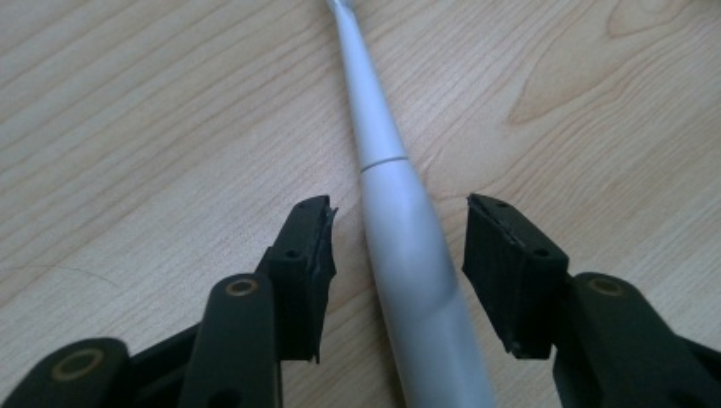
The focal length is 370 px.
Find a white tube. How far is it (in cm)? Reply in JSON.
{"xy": [439, 361], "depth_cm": 8.5}
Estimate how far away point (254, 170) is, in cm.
12.9
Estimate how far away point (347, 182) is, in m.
0.130
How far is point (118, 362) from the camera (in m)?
0.054
